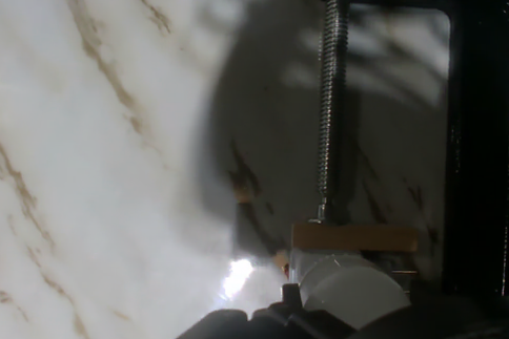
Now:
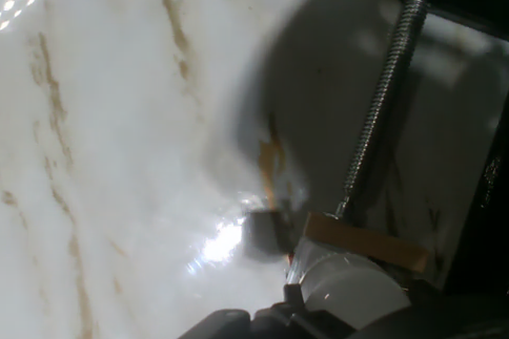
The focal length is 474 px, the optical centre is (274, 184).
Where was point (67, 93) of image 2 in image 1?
[32, 180]
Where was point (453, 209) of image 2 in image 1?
[431, 182]
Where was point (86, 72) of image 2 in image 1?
[44, 155]
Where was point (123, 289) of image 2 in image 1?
out of view
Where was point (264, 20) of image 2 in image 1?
[199, 56]
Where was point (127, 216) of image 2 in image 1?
[122, 281]
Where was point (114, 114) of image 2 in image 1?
[81, 187]
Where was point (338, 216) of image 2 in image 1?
[320, 220]
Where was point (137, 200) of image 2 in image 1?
[127, 263]
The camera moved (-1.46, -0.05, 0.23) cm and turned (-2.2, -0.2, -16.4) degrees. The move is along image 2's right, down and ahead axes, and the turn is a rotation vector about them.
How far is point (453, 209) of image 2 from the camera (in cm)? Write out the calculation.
Match in image 1: (431, 182)
Lens distortion: small
Corrected for the turn = (431, 182) rotated by (2.2, 0.2, 16.4) degrees = (429, 209)
Disparity in x = 429 - 453 = -24 px
Pixels from centre = 429 - 274 = 155 px
Depth = (focal length * move right - pixels from centre * move ahead) / disparity = (474 * (-1.46) - 155 * 0.23) / (-24) = (-692.04 - 35.65) / (-24) = -727.69 / (-24) = 30.3 cm
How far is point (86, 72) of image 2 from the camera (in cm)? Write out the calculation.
Match in image 1: (44, 155)
Lens distortion: small
Corrected for the turn = (44, 155) rotated by (2.2, 0.2, 16.4) degrees = (65, 73)
Disparity in x = 65 - 86 = -21 px
Pixels from centre = 65 - 274 = -209 px
Depth = (focal length * move right - pixels from centre * move ahead) / disparity = (474 * (-1.46) - (-209) * 0.23) / (-21) = (-692.04 - (-48.07)) / (-21) = -643.97 / (-21) = 30.7 cm
